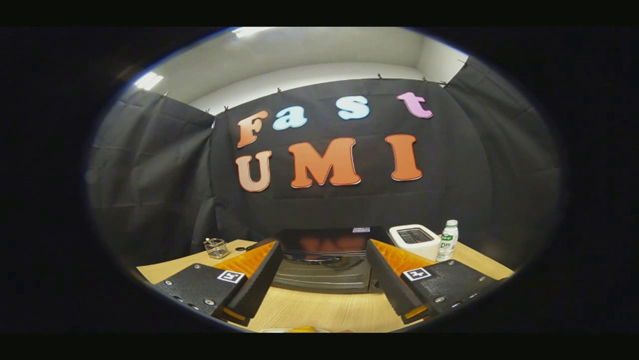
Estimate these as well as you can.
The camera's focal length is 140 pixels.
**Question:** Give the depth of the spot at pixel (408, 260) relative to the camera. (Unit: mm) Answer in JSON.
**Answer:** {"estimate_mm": 80}

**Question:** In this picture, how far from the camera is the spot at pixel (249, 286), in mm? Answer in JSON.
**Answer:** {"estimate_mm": 71}

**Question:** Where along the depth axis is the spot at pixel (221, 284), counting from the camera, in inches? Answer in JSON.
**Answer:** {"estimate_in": 2.4}

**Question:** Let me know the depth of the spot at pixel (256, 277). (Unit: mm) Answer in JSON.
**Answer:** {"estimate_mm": 83}

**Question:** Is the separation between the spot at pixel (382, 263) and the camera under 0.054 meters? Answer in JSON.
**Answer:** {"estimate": false}

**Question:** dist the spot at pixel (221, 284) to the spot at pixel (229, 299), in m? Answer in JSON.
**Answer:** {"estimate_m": 0.013}

